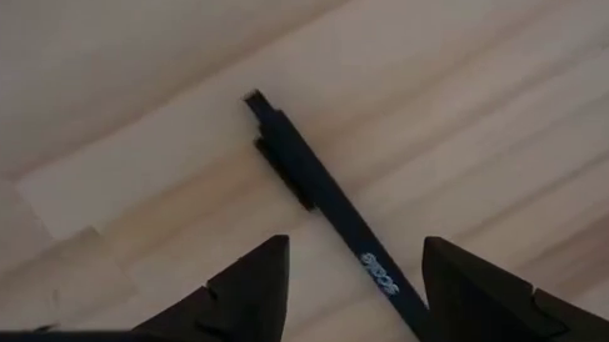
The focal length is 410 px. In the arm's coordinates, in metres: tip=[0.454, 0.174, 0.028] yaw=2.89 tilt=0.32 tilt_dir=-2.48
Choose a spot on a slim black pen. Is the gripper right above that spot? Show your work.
Slim black pen: pixel (334, 204)
Spot straight below the gripper: (336, 236)
Gap right in the picture ≈ -0.001 m
Gap up in the picture ≈ 0.011 m
Picture right, in the arm's axes = (cos(yaw), sin(yaw)) = (cos(2.89), sin(2.89)) = (-0.969, 0.249)
Picture up, in the arm's axes = (-sin(yaw), cos(yaw)) = (-0.249, -0.969)
Move = gap right × picture right + gap up × picture up = -0.001 × (-0.969, 0.249) + 0.011 × (-0.249, -0.969) = (-0.002, -0.011) m
Target = tip + move = (0.454, 0.174) + (-0.002, -0.011) = (0.452, 0.163) m
Length of the move = √((-0.002)² + (-0.011)²) = 0.011 m
Lined up (within 0.02 m)? 0.011 < 0.02, so yes
